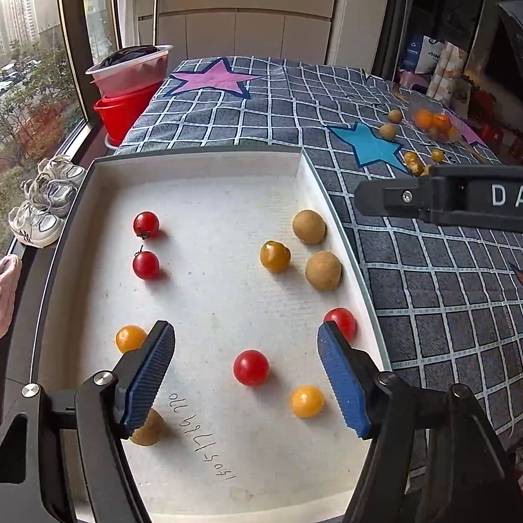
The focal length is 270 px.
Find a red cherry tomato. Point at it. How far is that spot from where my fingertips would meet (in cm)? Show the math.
Where the fingertips would meet: pixel (245, 325), depth ≈ 13.1 cm
Red cherry tomato: pixel (251, 368), depth ≈ 13.8 cm
Ahead = object depth - fingertip depth = 13.8 - 13.1 = 0.7 cm
Right of the fingertips ≈ 0.3 cm
Down from the fingertips ≈ 2.7 cm
Total distance = sqrt(ahead^2 + right^2 + down^2) = sqrt(0.7^2 + 0.3^2 + 2.7^2) = 2.8 cm
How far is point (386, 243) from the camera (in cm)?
22.3
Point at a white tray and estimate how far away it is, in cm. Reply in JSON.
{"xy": [200, 167], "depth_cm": 24.5}
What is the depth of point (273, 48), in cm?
126.2
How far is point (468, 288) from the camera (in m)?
0.20
